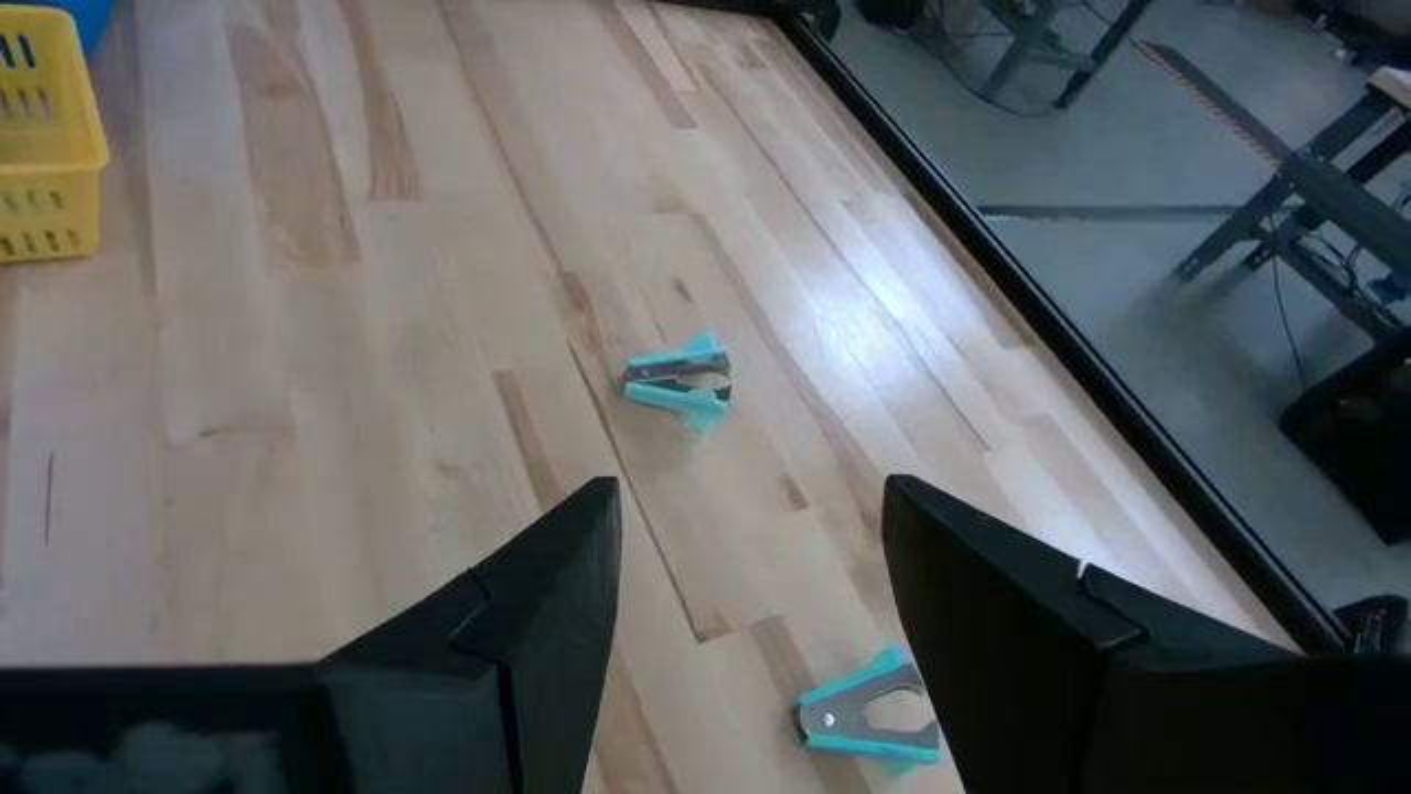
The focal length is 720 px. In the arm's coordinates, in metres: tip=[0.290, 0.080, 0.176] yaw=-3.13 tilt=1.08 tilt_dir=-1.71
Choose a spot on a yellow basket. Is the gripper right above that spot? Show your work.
Yellow basket: pixel (51, 124)
Where the gripper would land: (579, 790)
Offset right in the picture ≈ -0.287 m
Offset up in the picture ≈ 0.263 m
Picture right, in the arm's axes = (cos(yaw), sin(yaw)) = (cos(-3.13), sin(-3.13)) = (-1.000, -0.012)
Picture up, in the arm's axes = (-sin(yaw), cos(yaw)) = (0.012, -1.000)
Move = offset right × picture right + offset up × picture up = -0.287 × (-1.000, -0.012) + 0.263 × (0.012, -1.000) = (0.290, -0.260) m
Goal = tip + move = (0.290, 0.080) + (0.290, -0.260) = (0.580, -0.180) m
Distance to move = √(0.290² + (-0.260)²) = 0.389 m
Lined up (within 0.02 m)? 0.389 ≥ 0.02, so no
